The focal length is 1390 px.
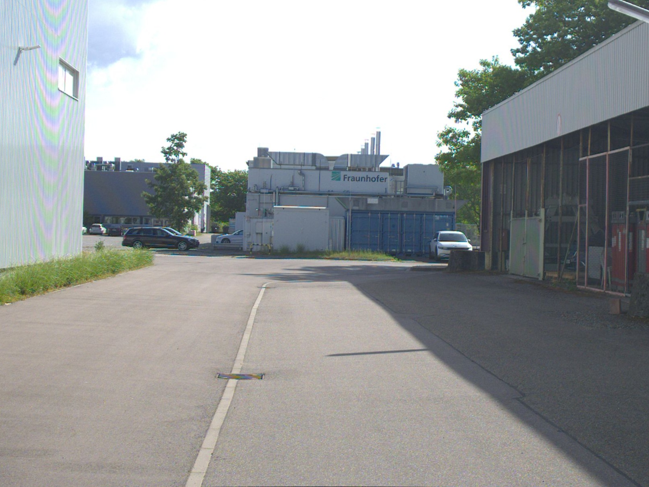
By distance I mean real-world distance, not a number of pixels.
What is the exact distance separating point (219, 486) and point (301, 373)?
6.73 meters

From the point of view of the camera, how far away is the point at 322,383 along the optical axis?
1419 centimetres

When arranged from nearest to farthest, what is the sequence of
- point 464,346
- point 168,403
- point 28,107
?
1. point 168,403
2. point 464,346
3. point 28,107

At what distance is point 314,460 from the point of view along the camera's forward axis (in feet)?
30.5

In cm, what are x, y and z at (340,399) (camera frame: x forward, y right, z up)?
(1277, 15, -142)

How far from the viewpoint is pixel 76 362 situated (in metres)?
15.2

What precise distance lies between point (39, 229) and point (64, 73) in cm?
589

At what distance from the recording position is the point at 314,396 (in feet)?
42.4

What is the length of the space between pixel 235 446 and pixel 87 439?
106cm

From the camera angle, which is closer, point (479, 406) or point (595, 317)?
point (479, 406)

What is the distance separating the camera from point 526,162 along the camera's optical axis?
44914 mm

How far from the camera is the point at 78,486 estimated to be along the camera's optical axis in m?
8.22

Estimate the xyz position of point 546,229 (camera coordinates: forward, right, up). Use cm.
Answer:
(4079, 652, 42)

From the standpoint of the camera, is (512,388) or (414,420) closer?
(414,420)

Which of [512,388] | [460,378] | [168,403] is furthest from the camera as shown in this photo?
[460,378]

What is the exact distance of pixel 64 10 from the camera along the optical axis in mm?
42386

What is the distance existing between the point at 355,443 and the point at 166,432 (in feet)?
4.78

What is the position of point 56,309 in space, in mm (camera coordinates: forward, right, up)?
(23302, -4490, -1099)

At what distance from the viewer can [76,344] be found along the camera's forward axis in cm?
1736

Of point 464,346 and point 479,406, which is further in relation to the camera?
point 464,346

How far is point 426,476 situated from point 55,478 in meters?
2.26

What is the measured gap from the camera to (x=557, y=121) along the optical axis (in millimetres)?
37739

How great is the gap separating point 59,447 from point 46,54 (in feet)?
103
